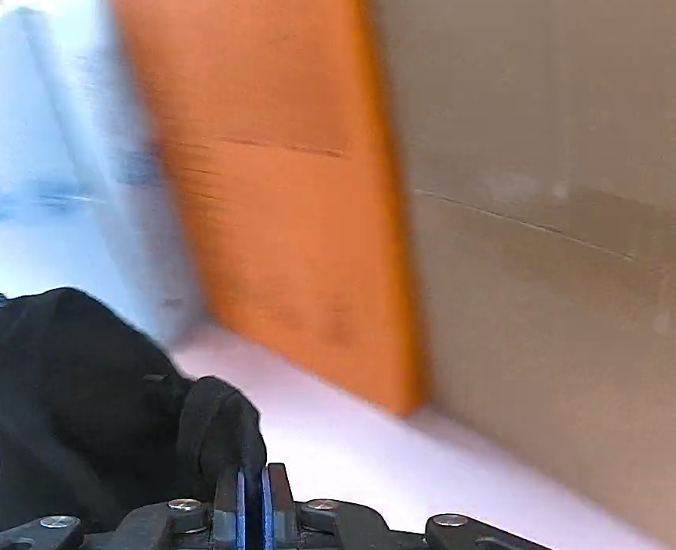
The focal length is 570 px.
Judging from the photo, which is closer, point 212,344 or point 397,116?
point 397,116

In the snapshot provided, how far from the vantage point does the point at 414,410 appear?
0.33 meters

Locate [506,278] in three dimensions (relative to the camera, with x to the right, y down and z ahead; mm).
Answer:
(78, 0, 260)

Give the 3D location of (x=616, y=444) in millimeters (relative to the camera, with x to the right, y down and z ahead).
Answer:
(132, 73, 238)

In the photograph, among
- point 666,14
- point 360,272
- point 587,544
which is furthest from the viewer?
point 360,272

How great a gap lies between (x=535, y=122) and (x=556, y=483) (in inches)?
6.87

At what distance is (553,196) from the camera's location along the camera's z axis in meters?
0.22

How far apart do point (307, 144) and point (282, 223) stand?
0.06 m

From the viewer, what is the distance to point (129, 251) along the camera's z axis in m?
0.39

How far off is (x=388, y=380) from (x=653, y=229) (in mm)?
177

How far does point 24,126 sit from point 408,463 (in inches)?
13.03

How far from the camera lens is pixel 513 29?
0.20 meters

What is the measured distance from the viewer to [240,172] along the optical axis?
0.34 metres

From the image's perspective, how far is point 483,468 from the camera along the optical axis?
0.28m

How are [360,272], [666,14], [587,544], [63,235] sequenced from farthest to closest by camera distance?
[63,235], [360,272], [587,544], [666,14]

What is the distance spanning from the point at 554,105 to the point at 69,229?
0.34 m

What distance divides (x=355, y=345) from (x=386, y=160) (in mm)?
114

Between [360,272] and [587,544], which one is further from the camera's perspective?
[360,272]

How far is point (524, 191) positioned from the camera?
0.768ft

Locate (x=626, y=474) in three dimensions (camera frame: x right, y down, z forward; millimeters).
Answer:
(139, 87, 236)

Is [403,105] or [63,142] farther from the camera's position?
[63,142]

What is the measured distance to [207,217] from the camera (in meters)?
0.39

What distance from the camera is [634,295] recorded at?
213 mm
